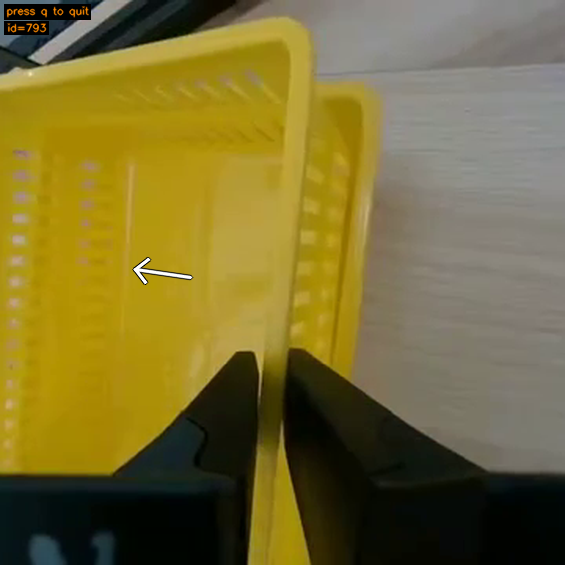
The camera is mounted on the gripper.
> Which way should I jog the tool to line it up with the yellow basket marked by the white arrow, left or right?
Left
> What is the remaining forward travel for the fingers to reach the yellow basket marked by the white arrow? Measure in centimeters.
~9.1 centimeters
